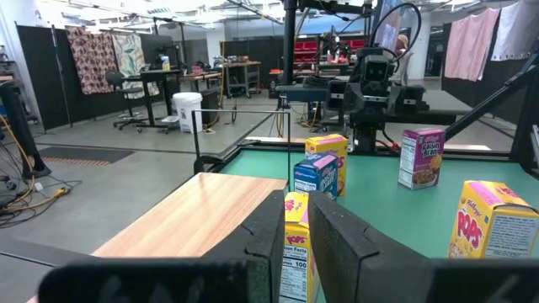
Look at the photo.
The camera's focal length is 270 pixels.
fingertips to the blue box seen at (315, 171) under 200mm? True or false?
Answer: False
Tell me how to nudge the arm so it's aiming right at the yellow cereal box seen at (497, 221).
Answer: Right 216mm; down 101mm
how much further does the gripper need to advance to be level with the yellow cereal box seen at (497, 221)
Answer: 136mm
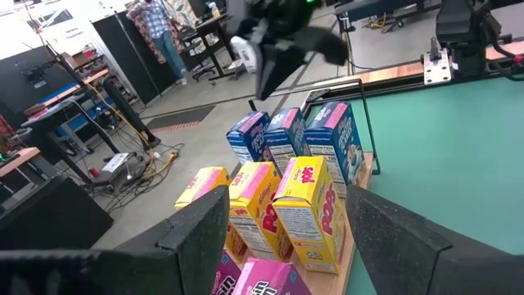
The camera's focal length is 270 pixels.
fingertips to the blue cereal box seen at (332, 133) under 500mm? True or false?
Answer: True
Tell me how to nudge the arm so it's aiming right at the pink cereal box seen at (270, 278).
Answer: Left 6mm; down 100mm
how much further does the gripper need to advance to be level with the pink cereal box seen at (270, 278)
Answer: 54mm
